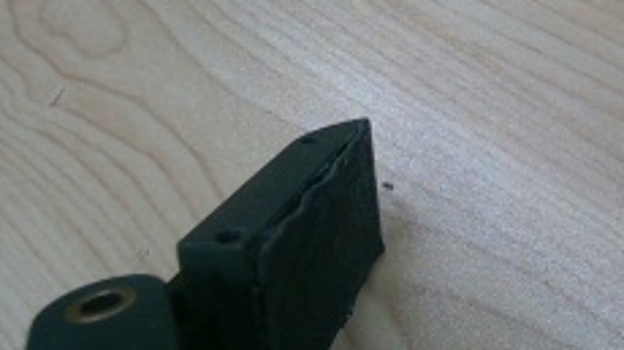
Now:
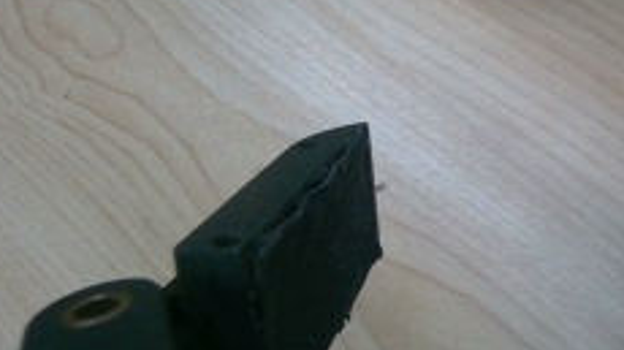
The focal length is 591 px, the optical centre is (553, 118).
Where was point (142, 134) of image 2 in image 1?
[143, 144]
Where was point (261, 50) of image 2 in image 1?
[293, 36]
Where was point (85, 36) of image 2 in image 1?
[83, 32]
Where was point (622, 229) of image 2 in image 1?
out of view
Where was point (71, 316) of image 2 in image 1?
on the gripper
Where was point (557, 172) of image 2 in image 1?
out of view
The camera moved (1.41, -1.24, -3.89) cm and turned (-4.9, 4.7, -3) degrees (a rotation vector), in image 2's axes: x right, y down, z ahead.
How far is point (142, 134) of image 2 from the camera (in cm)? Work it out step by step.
Same point in image 1: (143, 144)
Lens distortion: small
Without the rotation = (143, 144) rotated by (4.9, -4.7, 3) degrees = (66, 69)
Disparity in x = 66 - 142 = -76 px
Pixels from centre = 66 - 553 = -487 px
Depth = (focal length * move right - pixels from centre * move ahead) / disparity = (591 * 1.41 - (-487) * (-3.89)) / (-76) = (833.31 - 1894.43) / (-76) = -1061.12 / (-76) = 14.0 cm
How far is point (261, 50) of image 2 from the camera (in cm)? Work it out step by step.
Same point in image 1: (293, 36)
Lens distortion: small
Without the rotation = (293, 36) rotated by (4.9, -4.7, 3) degrees = (234, -36)
Disparity in y = -36 - 50 = -86 px
Pixels from centre = -36 - 118 = -154 px
Depth = (focal length * move down - pixels from centre * move ahead) / disparity = (591 * (-1.24) - (-154) * (-3.89)) / (-86) = (-732.84 - 599.06) / (-86) = -1331.9 / (-86) = 15.5 cm
